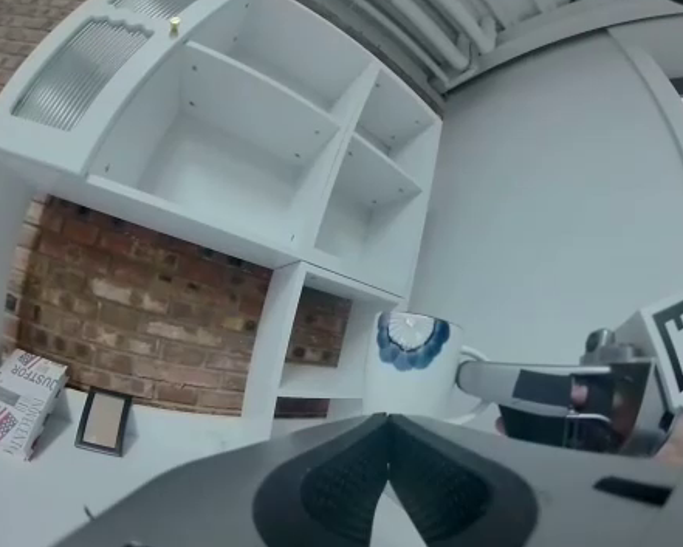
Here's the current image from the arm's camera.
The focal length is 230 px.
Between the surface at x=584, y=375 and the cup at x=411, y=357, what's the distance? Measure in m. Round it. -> 0.11 m
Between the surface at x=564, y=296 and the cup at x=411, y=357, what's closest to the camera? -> the cup at x=411, y=357
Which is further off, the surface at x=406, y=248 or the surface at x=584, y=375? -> the surface at x=406, y=248
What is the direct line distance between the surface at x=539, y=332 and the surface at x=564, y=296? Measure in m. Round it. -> 0.14 m
